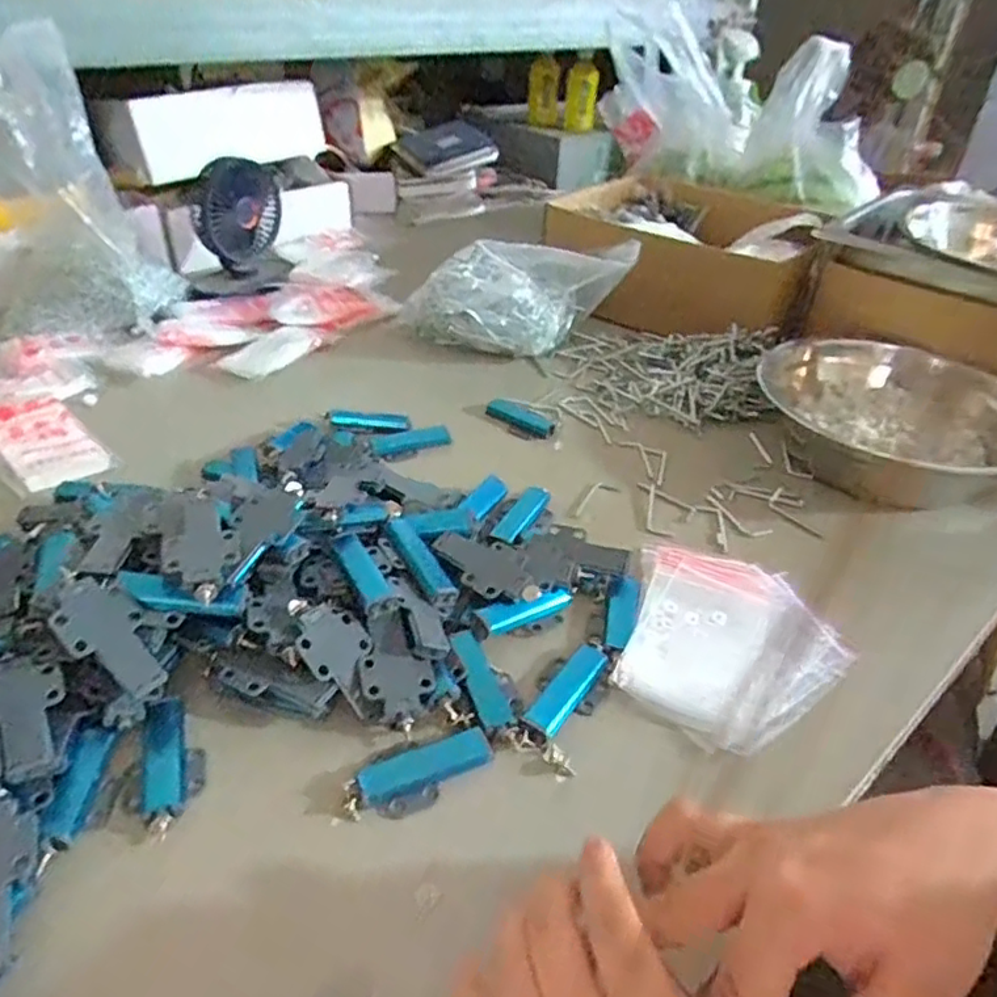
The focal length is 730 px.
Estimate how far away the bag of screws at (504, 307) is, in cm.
84.5
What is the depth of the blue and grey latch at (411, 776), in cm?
41.1
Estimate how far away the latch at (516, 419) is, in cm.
73.0
